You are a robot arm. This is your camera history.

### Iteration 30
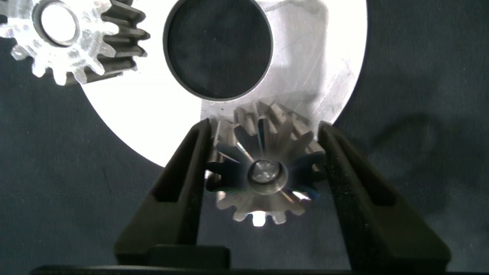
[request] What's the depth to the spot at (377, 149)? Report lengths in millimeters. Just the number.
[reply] 145
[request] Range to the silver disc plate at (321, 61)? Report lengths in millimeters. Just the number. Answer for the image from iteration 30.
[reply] 121
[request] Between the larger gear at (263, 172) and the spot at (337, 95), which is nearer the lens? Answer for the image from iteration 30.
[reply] larger gear at (263, 172)

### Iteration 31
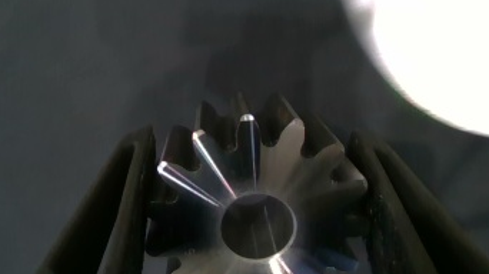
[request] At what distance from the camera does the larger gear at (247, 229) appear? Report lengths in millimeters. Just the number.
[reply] 103
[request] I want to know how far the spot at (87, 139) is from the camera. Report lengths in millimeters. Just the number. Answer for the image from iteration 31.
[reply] 168
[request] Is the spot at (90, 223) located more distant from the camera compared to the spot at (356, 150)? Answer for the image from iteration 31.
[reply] No.
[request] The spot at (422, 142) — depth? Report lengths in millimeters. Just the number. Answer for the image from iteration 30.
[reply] 145
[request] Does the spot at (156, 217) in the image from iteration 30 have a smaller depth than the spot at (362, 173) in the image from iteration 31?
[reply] Yes.
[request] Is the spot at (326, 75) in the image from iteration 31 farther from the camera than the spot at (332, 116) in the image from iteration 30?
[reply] Yes.
